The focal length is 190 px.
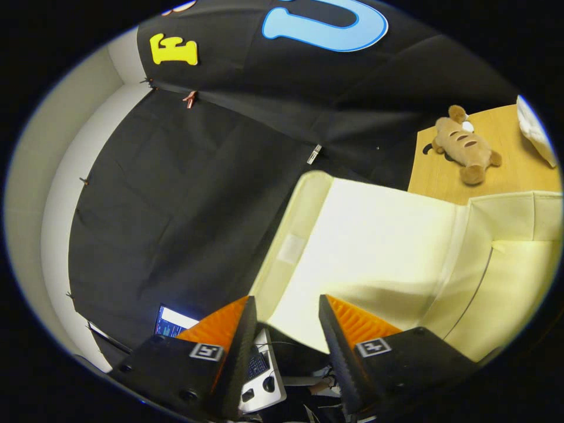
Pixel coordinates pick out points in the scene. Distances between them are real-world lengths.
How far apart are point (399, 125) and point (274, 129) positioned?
0.56m

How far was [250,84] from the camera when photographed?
62.5cm

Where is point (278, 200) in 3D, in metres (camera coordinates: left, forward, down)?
(0.017, 0.831, -0.057)

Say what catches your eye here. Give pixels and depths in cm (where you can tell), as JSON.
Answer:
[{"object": "wooden tabletop", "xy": [511, 170]}, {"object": "laptop", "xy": [173, 322], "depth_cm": 61.9}, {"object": "cream fabric storage box", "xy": [517, 282]}, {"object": "brown plush toy", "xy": [464, 147]}]

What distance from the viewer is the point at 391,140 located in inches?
25.03

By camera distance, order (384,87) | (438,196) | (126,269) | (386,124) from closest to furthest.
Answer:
(438,196), (384,87), (386,124), (126,269)

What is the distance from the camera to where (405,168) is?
71.0 centimetres

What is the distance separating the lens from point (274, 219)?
32.58 inches

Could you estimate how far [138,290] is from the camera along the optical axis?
73.8 cm

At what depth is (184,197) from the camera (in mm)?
795

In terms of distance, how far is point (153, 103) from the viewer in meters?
0.80

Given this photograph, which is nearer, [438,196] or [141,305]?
[438,196]

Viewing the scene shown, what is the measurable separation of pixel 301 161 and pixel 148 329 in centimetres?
139.0

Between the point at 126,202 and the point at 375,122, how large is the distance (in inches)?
47.61

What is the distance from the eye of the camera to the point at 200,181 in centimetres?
80.5

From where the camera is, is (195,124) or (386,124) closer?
(386,124)

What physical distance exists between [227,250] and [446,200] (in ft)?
2.69

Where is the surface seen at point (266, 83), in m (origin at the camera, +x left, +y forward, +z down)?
(0.065, 0.601, -0.582)
